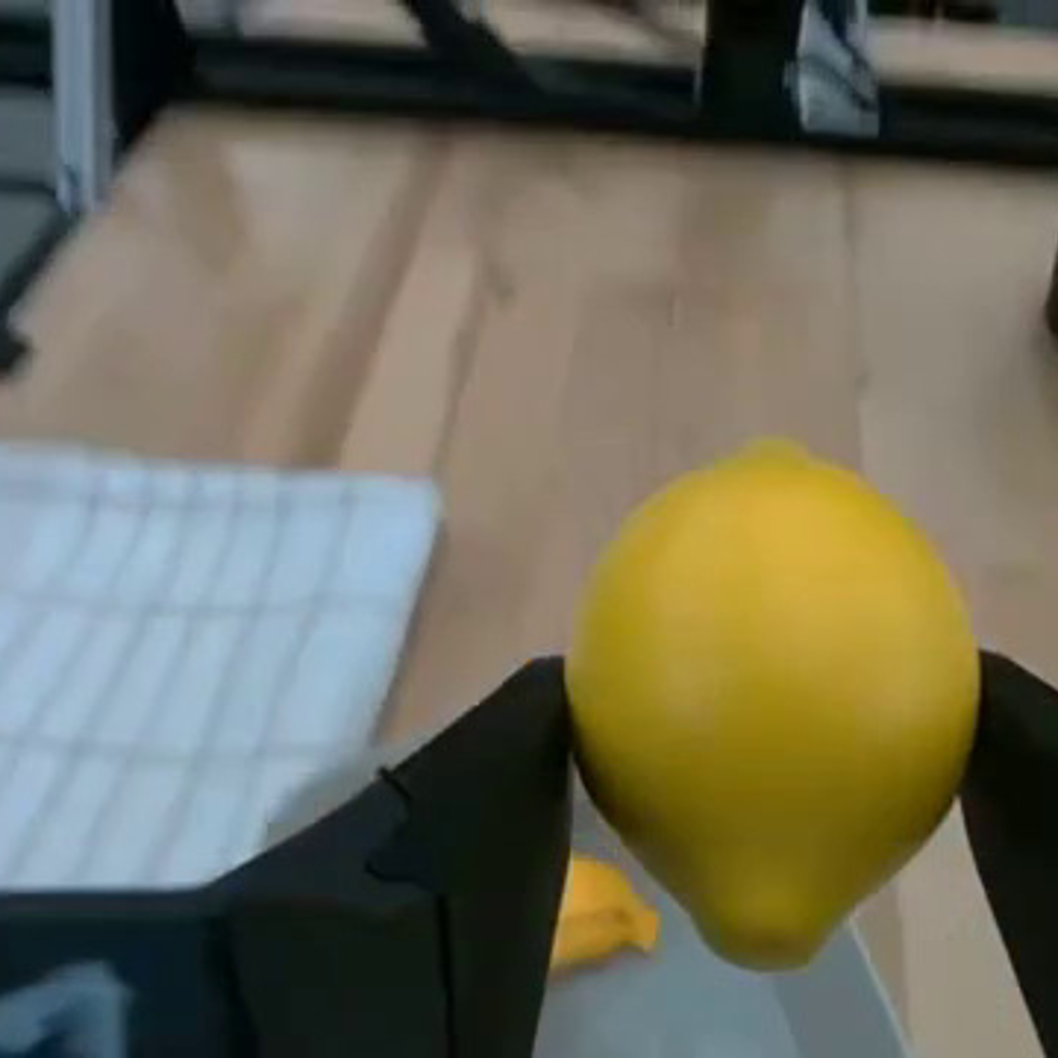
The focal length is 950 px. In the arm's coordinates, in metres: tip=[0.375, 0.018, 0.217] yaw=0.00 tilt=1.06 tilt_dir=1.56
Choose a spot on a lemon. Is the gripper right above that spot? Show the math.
Lemon: at (774, 700)
Going straight down, the gripper lands at: (764, 697)
Error right in the picture ≈ -0.002 m
Error up in the picture ≈ -0.015 m
Picture right, in the arm's axes = (cos(yaw), sin(yaw)) = (cos(0.00), sin(0.00)) = (1.000, 0.000)
Picture up, in the arm's axes = (-sin(yaw), cos(yaw)) = (0.000, 1.000)
Move = error right * picture right + error up * picture up = -0.002 * (1.000, 0.000) + (-0.015) * (0.000, 1.000) = (-0.002, -0.015) m
Goal = tip + move = (0.375, 0.018) + (-0.002, -0.015) = (0.373, 0.003) m
Distance to move = sqrt((-0.002)^2 + (-0.015)^2) = 0.015 m
Lined up (within 0.02 m)? 0.015 < 0.02, so yes
